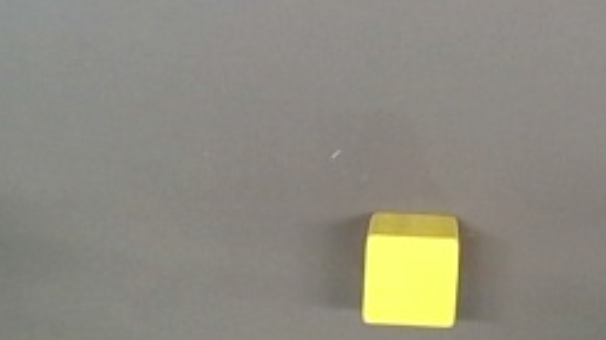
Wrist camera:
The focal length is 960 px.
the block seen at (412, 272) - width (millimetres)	51
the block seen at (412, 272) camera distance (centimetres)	50.7
